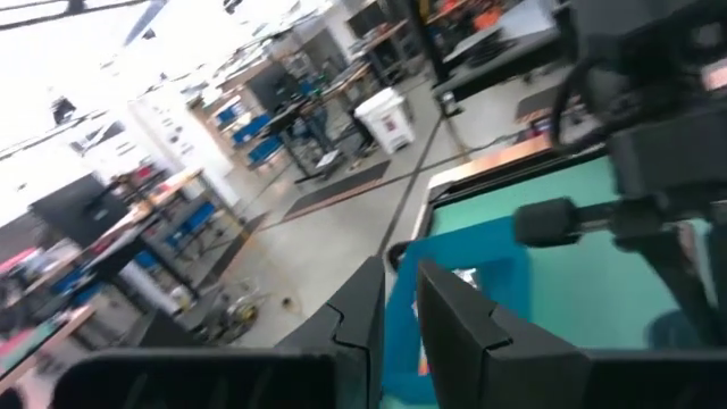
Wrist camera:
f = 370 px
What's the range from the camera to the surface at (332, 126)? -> About 210.1 inches.
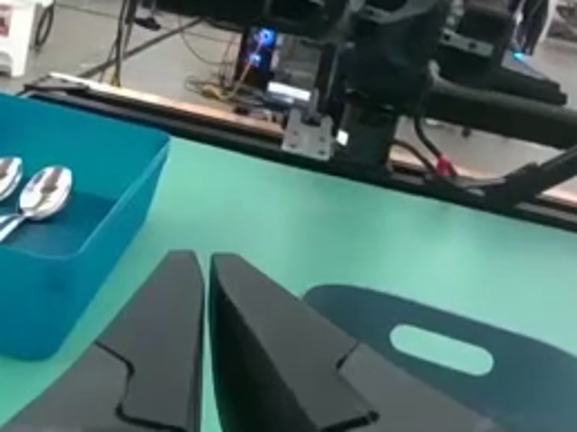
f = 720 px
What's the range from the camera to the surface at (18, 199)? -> About 20.9 inches.
